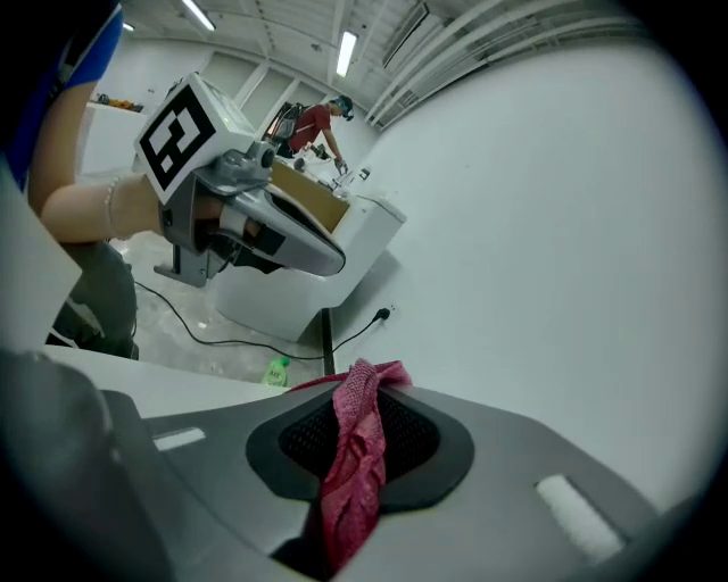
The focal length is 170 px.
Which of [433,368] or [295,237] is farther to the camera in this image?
[433,368]

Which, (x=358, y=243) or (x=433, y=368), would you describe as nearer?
(x=433, y=368)

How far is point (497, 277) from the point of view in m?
0.317

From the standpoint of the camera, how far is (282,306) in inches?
24.03

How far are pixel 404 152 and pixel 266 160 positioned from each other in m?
1.594

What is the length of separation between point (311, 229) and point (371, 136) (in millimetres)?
3811

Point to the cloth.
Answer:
(354,454)

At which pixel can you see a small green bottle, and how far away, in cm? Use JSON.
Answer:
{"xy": [275, 371], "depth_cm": 55.3}

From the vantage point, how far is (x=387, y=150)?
5.478ft

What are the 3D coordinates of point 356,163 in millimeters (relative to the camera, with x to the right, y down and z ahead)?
(-152, -2393, 2631)

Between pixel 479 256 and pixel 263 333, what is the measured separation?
84.1 centimetres

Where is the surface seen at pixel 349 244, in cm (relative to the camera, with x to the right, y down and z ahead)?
(-4.9, -16.2, 53.7)

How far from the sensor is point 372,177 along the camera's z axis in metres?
1.614

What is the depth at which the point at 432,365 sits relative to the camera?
369 mm

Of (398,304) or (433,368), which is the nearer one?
(433,368)

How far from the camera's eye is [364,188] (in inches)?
65.36

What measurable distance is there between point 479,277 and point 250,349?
31.77 inches

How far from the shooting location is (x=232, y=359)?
1.693 feet

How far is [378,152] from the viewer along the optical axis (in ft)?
6.493
